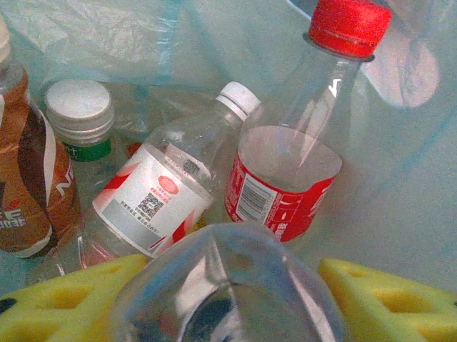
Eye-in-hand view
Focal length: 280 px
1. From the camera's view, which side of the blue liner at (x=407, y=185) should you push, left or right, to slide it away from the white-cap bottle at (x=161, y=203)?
left
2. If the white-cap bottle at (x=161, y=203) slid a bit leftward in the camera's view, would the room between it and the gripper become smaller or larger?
larger
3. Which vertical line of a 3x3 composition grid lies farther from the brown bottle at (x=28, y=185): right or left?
right
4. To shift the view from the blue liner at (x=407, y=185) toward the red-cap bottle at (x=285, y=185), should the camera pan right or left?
left
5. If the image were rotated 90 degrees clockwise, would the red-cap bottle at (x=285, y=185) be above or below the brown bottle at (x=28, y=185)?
below
